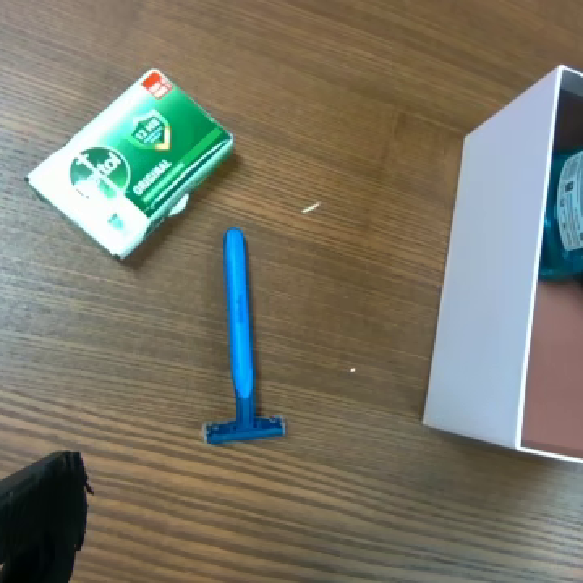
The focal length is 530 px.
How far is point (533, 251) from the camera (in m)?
0.244
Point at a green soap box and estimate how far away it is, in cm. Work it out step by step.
Position in the image: (119, 178)
Endpoints: (71, 221), (201, 108)
Size in the image = √((201 − 71)² + (221 − 108)²) = 172 px
Actual size ≈ 8.6 cm
Depth = focal length × actual size / size in the image = 530 × 8.6 / 172 = 26.5 cm
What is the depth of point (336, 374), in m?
0.303
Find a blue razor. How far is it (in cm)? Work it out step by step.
Position in the image: (251, 428)
Endpoints: (244, 237), (244, 439)
Size in the image = 439 − 237 = 202 px
Actual size ≈ 10.8 cm
Depth = focal length × actual size / size in the image = 530 × 10.8 / 202 = 28.3 cm
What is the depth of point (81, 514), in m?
0.095
